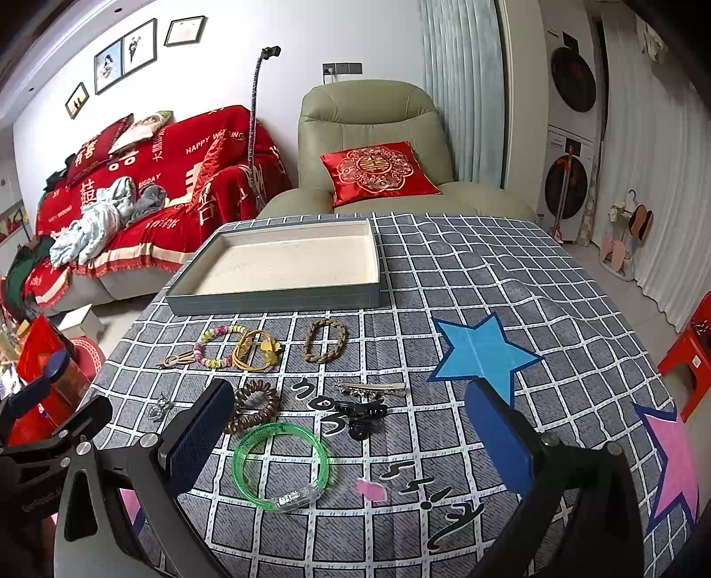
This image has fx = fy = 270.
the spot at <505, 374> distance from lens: 23.1 cm
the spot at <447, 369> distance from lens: 24.5 cm
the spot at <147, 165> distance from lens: 123.1 cm
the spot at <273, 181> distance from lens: 136.3 cm
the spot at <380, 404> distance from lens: 21.3 cm
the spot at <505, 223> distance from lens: 52.1 cm
